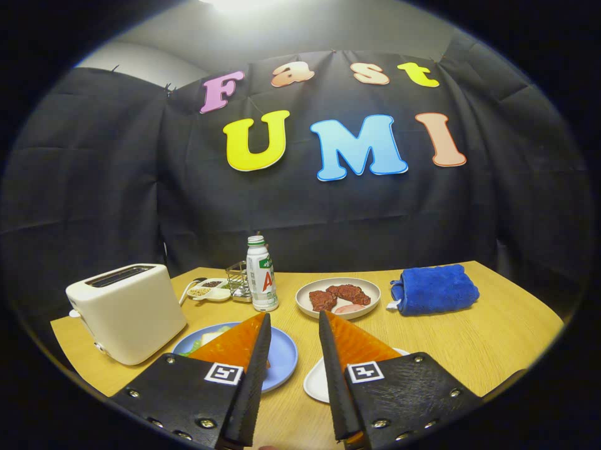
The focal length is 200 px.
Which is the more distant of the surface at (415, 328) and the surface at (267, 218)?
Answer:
surface at (267, 218)
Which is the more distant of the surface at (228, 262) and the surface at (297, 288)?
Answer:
surface at (228, 262)
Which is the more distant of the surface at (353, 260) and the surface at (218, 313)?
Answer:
surface at (353, 260)
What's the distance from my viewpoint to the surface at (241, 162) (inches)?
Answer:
31.6
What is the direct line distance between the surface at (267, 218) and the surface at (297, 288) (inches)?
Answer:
13.5
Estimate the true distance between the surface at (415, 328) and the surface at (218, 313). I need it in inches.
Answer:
17.9
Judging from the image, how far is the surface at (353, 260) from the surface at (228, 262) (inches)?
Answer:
20.9
